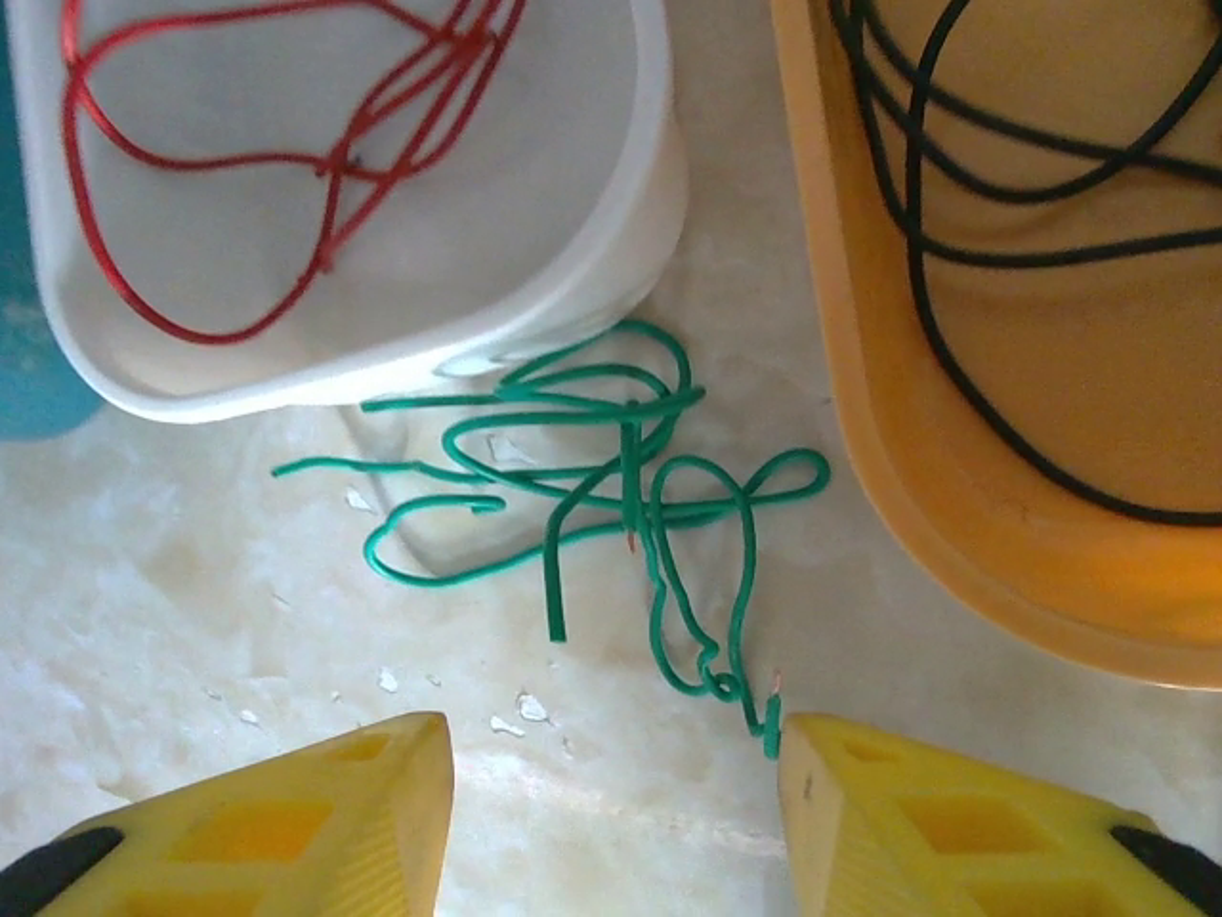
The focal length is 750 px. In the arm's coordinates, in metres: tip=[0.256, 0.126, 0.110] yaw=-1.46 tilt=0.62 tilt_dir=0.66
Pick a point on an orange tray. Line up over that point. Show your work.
Orange tray: pixel (1096, 358)
Where the gripper would land: (755, 633)
Gap right in the image ≈ 0.076 m
Gap up in the image ≈ 0.063 m
Image right, in the arm's axes = (cos(yaw), sin(yaw)) = (cos(-1.46), sin(-1.46)) = (0.111, -0.994)
Image up, in the arm's axes = (-sin(yaw), cos(yaw)) = (0.994, 0.111)
Move = gap right * image right + gap up * image up = 0.076 * (0.111, -0.994) + 0.063 * (0.994, 0.111) = (0.071, -0.069) m
Target = tip + move = (0.256, 0.126) + (0.071, -0.069) = (0.327, 0.057) m
Length of the move = sqrt(0.071^2 + (-0.069)^2) = 0.099 m
Lined up to begin with (within 0.02 m)? 0.099 >= 0.02, so no
